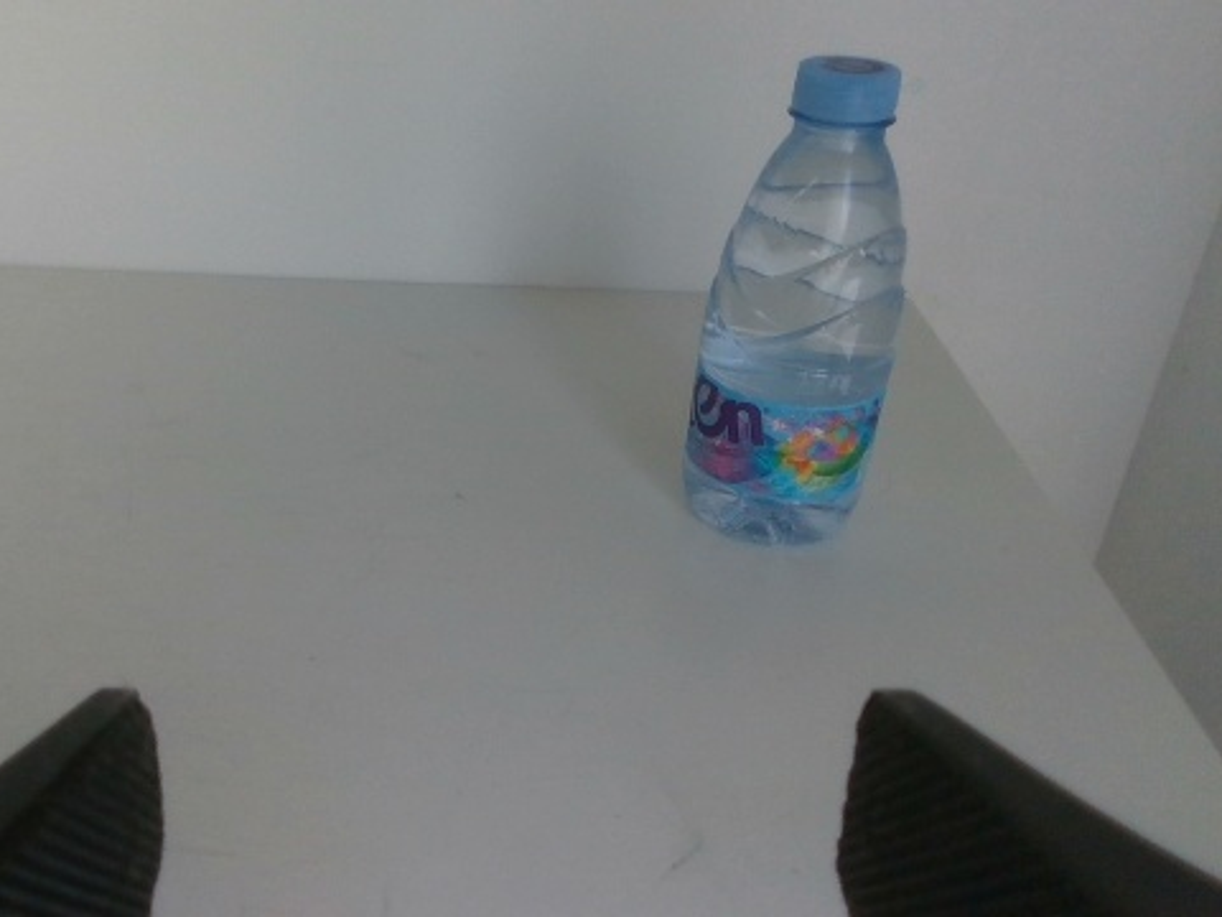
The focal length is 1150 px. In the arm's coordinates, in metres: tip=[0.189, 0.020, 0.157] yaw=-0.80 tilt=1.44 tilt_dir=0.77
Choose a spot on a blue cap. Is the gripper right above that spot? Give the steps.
Blue cap: at (846, 87)
Spot straight below the gripper: below the picture
Gap right in the picture ≈ 0.110 m
Gap up in the picture ≈ 0.265 m
Picture right, in the arm's axes = (cos(yaw), sin(yaw)) = (cos(-0.80), sin(-0.80)) = (0.697, -0.717)
Picture up, in the arm's axes = (-sin(yaw), cos(yaw)) = (0.717, 0.697)
Move = gap right * picture right + gap up * picture up = 0.110 * (0.697, -0.717) + 0.265 * (0.717, 0.697) = (0.267, 0.106) m
New position = tip + move = (0.189, 0.020) + (0.267, 0.106) = (0.456, 0.126) m
Distance to move = sqrt(0.267^2 + 0.106^2) = 0.287 m
Lined up (within 0.02 m)? 0.287 >= 0.02, so no
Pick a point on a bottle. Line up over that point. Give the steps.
Bottle: at (808, 296)
Spot straight below the gripper: below the picture
Gap right in the picture ≈ 0.113 m
Gap up in the picture ≈ 0.272 m
Picture right, in the arm's axes = (cos(yaw), sin(yaw)) = (cos(-0.80), sin(-0.80)) = (0.697, -0.717)
Picture up, in the arm's axes = (-sin(yaw), cos(yaw)) = (0.717, 0.697)
Move = gap right * picture right + gap up * picture up = 0.113 * (0.697, -0.717) + 0.272 * (0.717, 0.697) = (0.274, 0.109) m
New position = tip + move = (0.189, 0.020) + (0.274, 0.109) = (0.463, 0.129) m
Distance to move = sqrt(0.274^2 + 0.109^2) = 0.295 m
Lined up before moving (within 0.02 m)? 0.295 >= 0.02, so no
